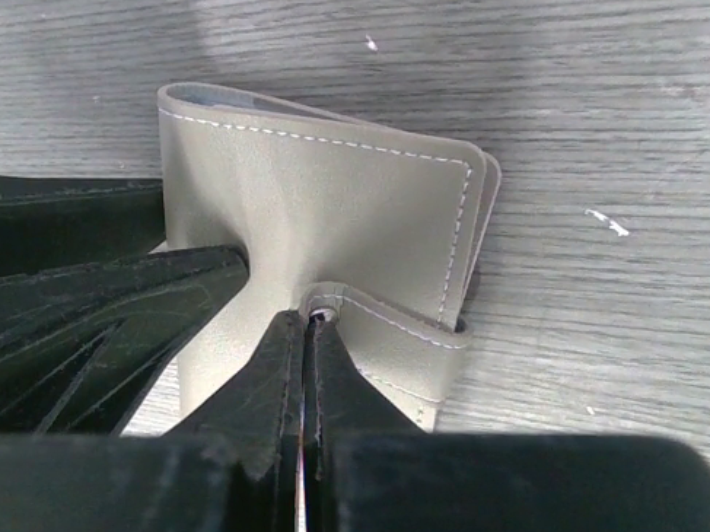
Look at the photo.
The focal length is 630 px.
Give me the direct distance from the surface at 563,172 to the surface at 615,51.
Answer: Straight line: 0.025 m.
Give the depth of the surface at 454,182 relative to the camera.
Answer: 0.132 m from the camera.
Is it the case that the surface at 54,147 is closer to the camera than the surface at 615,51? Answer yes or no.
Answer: no
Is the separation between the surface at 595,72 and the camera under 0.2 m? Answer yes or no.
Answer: yes
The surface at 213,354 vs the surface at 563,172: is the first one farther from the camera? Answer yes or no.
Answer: yes
